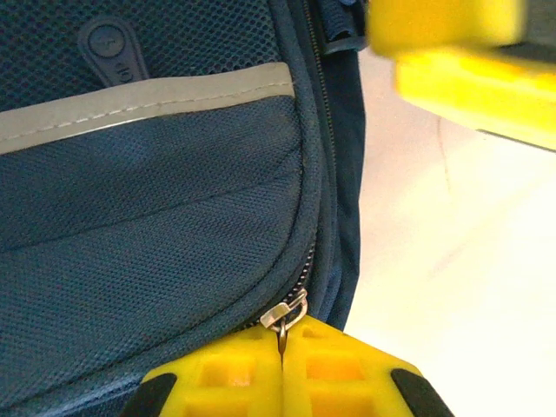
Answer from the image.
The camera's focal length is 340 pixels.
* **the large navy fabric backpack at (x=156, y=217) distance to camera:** 8.4 centimeters
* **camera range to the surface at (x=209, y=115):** 8.8 centimeters
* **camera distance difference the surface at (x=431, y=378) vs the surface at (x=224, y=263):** 13.4 centimeters
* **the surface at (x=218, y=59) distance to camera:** 9.3 centimeters
